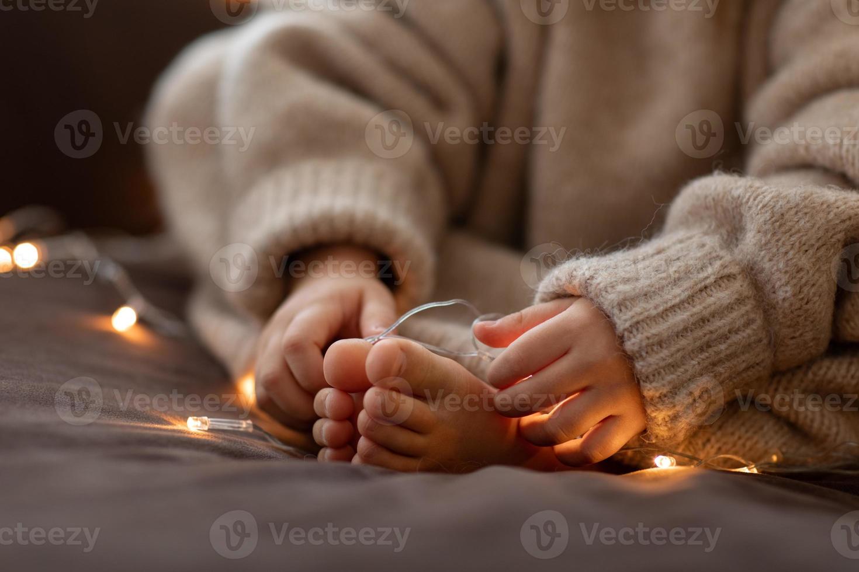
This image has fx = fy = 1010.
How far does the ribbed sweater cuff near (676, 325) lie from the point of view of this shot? Roughly 42.2 cm
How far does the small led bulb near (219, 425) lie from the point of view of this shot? Roughly 45.4 cm
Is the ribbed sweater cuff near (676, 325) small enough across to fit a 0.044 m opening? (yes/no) No
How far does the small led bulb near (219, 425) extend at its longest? Roughly 2.9 cm
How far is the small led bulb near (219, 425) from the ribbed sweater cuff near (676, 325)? Roughly 20.5 cm
